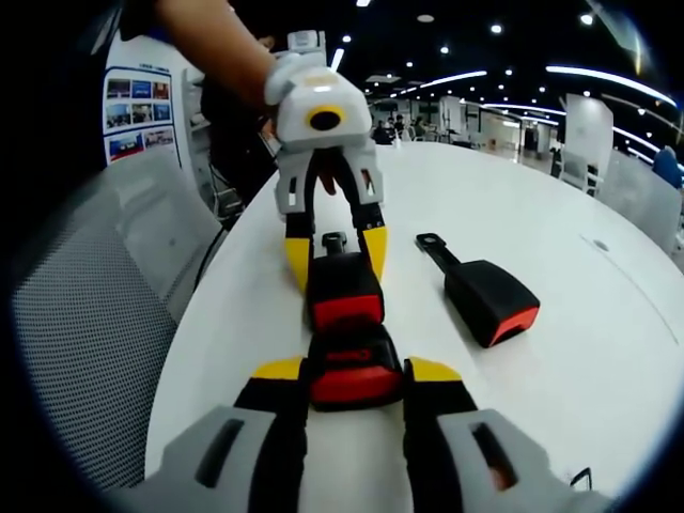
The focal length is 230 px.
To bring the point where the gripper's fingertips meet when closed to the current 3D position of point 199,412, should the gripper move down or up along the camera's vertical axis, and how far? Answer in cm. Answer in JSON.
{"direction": "down", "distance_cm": 3.4}

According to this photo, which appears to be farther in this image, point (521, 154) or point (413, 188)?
point (521, 154)

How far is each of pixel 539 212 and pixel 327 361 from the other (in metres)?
0.468

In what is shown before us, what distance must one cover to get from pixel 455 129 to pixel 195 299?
6.346m

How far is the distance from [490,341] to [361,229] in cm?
13.1

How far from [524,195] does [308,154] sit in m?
0.509

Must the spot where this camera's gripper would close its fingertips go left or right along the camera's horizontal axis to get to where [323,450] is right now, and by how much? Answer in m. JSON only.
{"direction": "left", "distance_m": 0.018}

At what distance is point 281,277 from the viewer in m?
0.213

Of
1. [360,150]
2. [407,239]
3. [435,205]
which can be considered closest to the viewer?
[360,150]

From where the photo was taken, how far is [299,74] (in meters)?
0.128

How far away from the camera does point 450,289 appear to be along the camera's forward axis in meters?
0.168

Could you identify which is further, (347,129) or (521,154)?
(521,154)

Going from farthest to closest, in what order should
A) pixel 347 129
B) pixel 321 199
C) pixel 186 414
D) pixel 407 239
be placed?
1. pixel 321 199
2. pixel 407 239
3. pixel 347 129
4. pixel 186 414

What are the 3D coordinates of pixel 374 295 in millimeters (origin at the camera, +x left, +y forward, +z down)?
(-15, 138, 20)

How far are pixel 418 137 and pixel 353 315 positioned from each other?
566.9cm

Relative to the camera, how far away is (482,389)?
0.103 metres

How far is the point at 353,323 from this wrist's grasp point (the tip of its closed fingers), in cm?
2.7

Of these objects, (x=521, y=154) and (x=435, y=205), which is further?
(x=521, y=154)

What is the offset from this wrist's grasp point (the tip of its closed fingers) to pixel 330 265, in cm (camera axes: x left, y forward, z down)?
(1.9, 4.7, -6.0)

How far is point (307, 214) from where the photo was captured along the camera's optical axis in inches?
7.29

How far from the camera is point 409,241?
0.831ft

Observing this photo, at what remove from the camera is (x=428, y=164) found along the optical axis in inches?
26.24

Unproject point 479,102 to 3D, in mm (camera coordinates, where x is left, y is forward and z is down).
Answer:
(-3470, 4159, -4312)

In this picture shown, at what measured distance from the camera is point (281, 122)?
14.4 centimetres

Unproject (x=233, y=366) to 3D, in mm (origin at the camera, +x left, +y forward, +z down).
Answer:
(81, 130, 72)

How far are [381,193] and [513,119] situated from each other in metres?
6.765

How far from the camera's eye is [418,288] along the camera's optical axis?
0.186 meters
